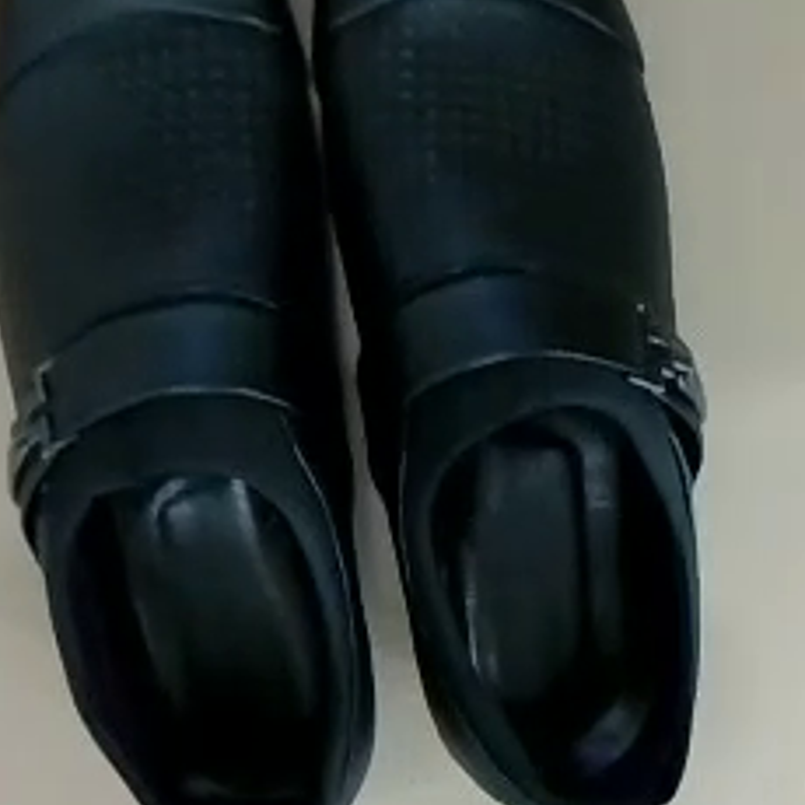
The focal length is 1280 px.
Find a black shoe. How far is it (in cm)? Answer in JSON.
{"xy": [495, 155], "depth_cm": 28.9}
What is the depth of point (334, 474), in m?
0.28
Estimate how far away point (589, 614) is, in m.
0.30
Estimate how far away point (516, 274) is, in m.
0.27
